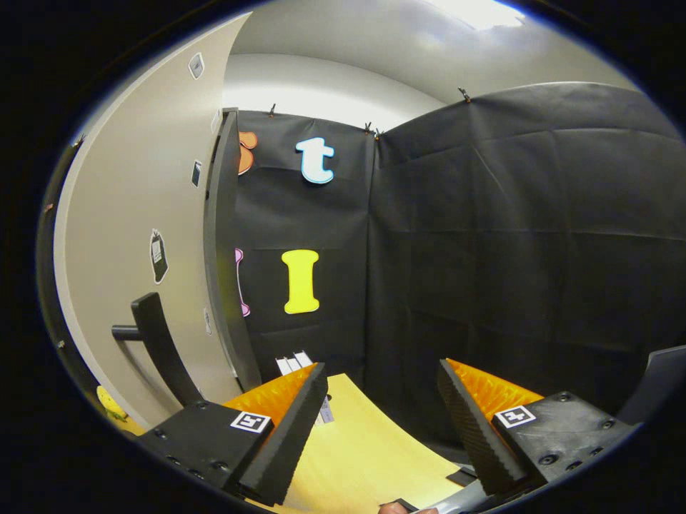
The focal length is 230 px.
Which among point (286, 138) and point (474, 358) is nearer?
point (474, 358)

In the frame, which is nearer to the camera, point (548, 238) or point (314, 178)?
point (548, 238)

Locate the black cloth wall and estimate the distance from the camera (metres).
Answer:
[527, 249], 0.417 metres

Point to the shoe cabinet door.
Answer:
[133, 213]

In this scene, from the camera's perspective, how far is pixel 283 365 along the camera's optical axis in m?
0.520

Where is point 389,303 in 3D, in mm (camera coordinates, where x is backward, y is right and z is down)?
(-833, 166, 198)

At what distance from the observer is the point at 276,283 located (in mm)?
759

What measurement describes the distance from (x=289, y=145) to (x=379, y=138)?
374mm

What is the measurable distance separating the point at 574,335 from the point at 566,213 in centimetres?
32.4

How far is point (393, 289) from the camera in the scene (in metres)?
0.815

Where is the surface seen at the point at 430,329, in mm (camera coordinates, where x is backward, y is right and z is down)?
(-669, 270, 264)

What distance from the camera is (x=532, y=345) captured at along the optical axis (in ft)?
1.271

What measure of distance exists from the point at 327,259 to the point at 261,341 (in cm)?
41.2

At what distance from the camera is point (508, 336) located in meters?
0.449

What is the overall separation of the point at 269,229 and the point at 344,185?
0.323 metres

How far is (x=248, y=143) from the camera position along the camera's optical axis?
0.684m

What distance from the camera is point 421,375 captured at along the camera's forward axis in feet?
2.280

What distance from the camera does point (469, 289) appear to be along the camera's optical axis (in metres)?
0.557

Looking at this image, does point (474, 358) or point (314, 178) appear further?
point (314, 178)
